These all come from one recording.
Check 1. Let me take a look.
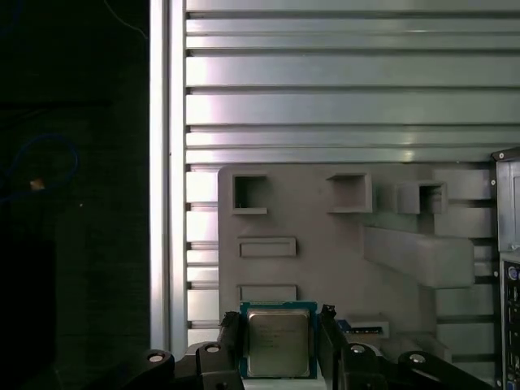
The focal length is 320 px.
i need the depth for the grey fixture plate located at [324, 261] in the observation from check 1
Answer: 32.2 centimetres
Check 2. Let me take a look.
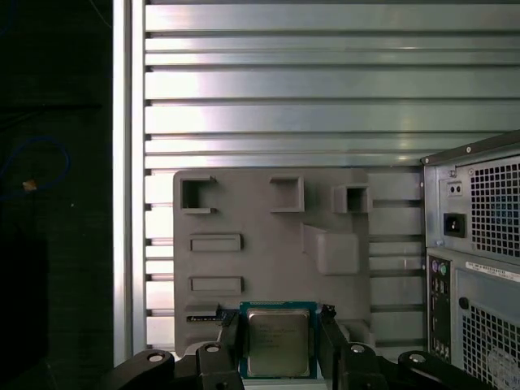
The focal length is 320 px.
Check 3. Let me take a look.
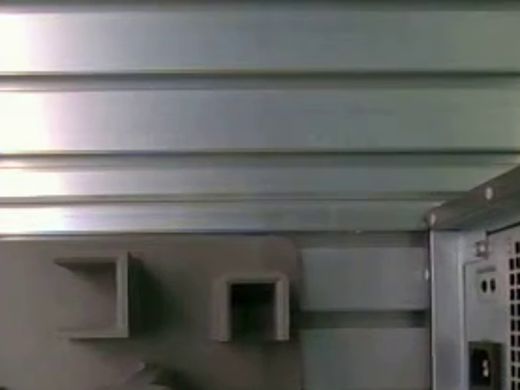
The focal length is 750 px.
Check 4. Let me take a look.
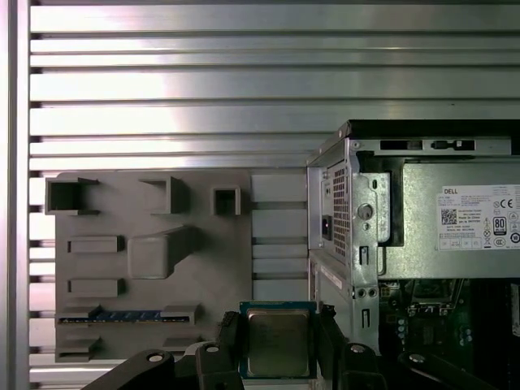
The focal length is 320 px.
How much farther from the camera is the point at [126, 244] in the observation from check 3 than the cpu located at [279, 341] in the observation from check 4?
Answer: 21.2 centimetres
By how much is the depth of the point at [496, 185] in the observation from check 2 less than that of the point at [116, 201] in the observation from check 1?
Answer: 90.4 centimetres
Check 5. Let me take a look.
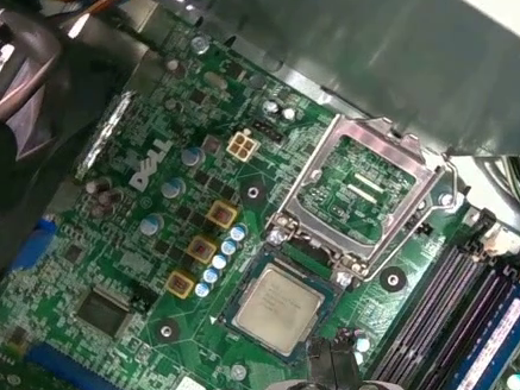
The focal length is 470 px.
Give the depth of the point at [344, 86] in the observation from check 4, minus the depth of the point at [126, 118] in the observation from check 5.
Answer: 15.4 centimetres
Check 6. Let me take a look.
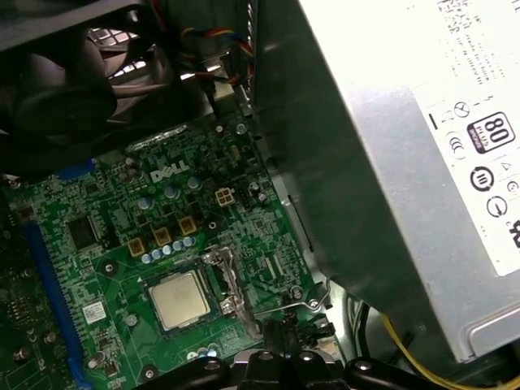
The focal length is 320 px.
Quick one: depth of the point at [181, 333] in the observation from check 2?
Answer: 35.7 centimetres
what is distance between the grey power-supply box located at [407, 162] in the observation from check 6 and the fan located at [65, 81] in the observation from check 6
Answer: 11.6 centimetres
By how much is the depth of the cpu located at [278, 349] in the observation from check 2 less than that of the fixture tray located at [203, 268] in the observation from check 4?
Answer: 20.8 centimetres
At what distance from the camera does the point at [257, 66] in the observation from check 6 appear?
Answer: 16.7 centimetres
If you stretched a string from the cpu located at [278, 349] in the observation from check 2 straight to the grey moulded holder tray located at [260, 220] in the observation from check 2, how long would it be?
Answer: 21.5 centimetres
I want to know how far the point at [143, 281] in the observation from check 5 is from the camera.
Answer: 22.3 centimetres
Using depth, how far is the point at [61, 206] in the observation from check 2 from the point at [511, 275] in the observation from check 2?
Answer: 135.4 centimetres
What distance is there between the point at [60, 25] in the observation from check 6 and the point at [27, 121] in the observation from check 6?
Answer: 5.3 centimetres
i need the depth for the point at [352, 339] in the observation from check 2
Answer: 34.3 centimetres
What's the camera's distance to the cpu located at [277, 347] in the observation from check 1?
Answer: 15.1 centimetres
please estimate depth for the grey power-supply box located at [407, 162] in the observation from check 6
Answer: 8.5 centimetres
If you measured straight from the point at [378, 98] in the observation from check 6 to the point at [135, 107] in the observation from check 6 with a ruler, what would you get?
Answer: 12.2 centimetres
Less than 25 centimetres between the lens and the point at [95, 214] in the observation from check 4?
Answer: No
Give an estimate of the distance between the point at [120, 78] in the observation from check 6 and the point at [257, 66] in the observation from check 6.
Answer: 7.3 centimetres
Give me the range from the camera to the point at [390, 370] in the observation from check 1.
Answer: 10.7 centimetres
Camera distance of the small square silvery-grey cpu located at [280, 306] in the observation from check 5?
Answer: 21.3 centimetres
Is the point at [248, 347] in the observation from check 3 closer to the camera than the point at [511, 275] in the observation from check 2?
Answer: No
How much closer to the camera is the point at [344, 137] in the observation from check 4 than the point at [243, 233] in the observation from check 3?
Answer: 16.4 centimetres
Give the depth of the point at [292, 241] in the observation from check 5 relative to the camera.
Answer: 21.4 centimetres
